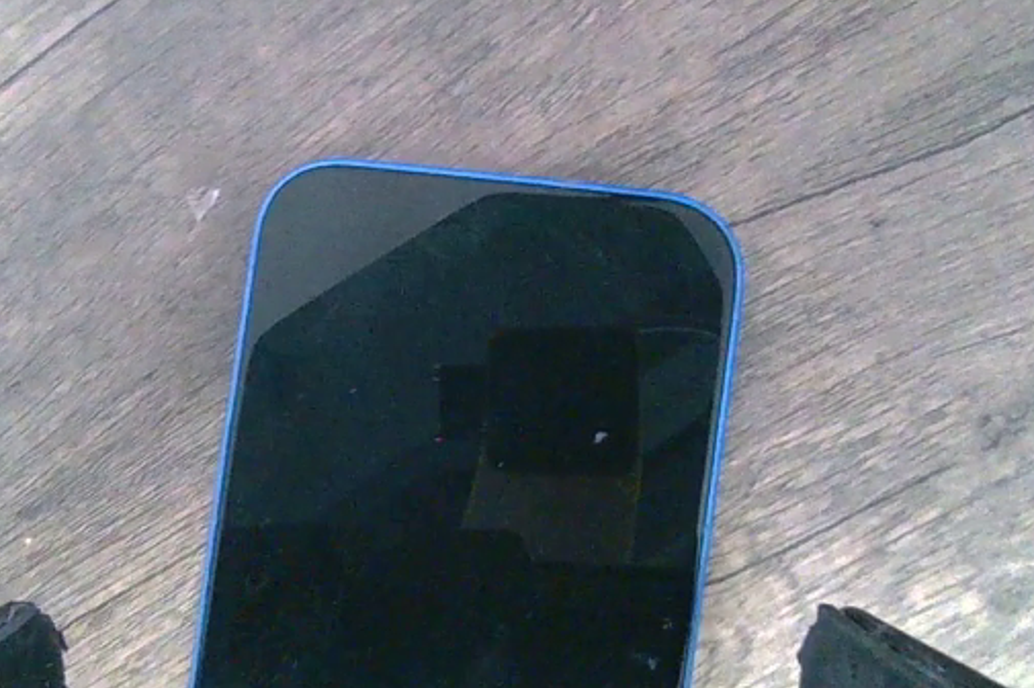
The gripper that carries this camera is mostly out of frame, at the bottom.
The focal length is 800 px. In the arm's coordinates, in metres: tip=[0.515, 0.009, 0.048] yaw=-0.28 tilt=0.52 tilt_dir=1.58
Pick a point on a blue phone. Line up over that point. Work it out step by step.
Blue phone: pixel (463, 494)
Where the gripper would land: (453, 615)
Offset right in the image ≈ 0.001 m
Offset up in the image ≈ 0.017 m
Image right, in the arm's axes = (cos(yaw), sin(yaw)) = (cos(-0.28), sin(-0.28)) = (0.961, -0.276)
Image up, in the arm's axes = (-sin(yaw), cos(yaw)) = (0.276, 0.961)
Move = offset right · image right + offset up · image up = 0.001 · (0.961, -0.276) + 0.017 · (0.276, 0.961) = (0.006, 0.016) m
New position = tip + move = (0.515, 0.009) + (0.006, 0.016) = (0.521, 0.025) m
Length of the move = √(0.006² + 0.016²) = 0.017 m
Lined up already (within 0.02 m)? 0.017 < 0.02, so yes
